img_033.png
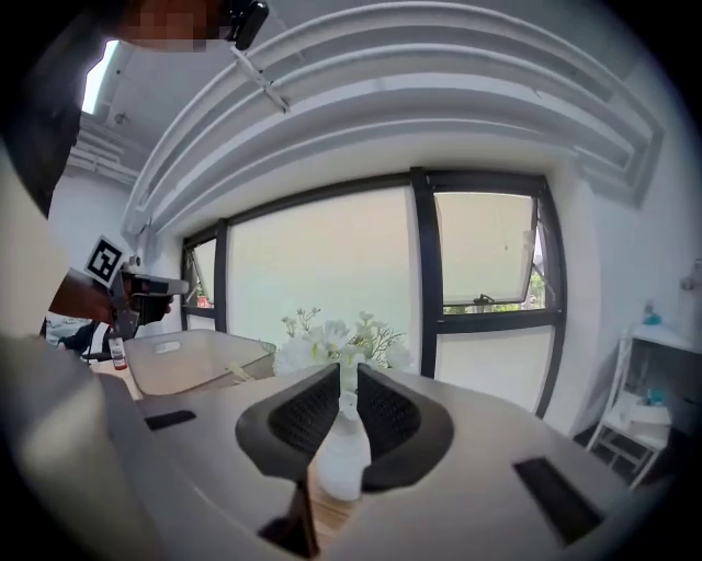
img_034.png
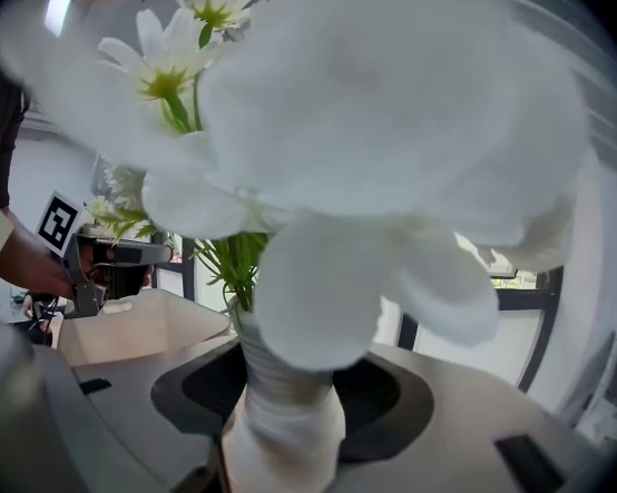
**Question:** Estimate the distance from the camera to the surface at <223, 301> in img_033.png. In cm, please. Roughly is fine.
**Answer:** Somewhere near 127cm.

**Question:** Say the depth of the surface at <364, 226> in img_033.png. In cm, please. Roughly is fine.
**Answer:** That's 99cm.

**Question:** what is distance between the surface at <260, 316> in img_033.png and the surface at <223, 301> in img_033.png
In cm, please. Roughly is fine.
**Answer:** About 46cm.

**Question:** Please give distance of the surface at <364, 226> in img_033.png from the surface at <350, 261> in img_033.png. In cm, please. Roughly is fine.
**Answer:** Roughly 24cm in a straight line.

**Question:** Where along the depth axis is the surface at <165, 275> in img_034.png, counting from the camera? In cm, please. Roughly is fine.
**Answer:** It's roughly 153cm from the lens.

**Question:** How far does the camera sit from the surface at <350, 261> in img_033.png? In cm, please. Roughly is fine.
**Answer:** The surface at <350, 261> in img_033.png sits about 101cm away.

